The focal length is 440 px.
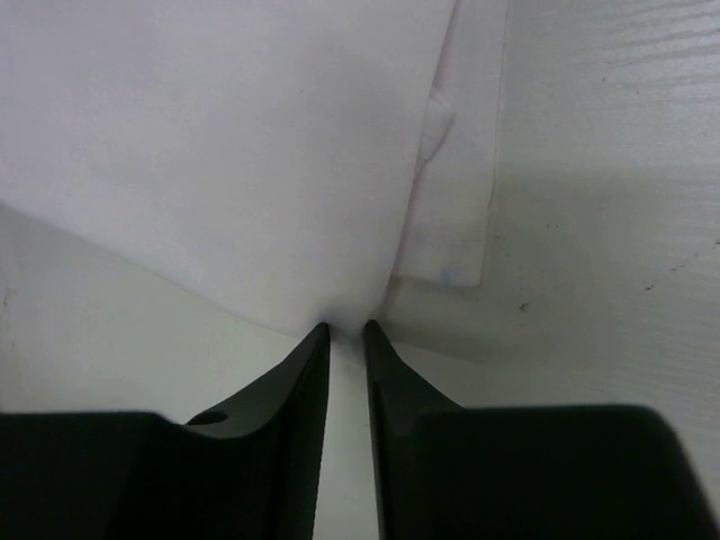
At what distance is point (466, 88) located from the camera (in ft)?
0.386

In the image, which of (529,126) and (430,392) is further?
(529,126)

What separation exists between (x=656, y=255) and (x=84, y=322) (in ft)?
0.960

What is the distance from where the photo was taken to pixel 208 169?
0.579ft

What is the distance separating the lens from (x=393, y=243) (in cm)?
14.1

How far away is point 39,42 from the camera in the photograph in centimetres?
22.4

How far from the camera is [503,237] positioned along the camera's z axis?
122 millimetres

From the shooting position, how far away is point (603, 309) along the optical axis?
112mm

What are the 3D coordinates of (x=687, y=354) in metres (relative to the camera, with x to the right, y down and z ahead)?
(0.078, 0.019, 0.104)

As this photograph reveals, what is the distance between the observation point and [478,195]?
0.122 metres

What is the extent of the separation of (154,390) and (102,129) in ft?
0.450

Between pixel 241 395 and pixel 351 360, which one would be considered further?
pixel 351 360

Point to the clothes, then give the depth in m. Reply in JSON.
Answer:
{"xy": [225, 146], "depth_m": 0.169}

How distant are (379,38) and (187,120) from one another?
90 millimetres

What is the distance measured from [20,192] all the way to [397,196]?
0.266 meters

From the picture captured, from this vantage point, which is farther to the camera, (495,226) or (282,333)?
(282,333)

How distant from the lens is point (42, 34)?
22.1cm

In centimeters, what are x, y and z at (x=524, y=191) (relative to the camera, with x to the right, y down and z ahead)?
(4.3, -2.2, 11.6)
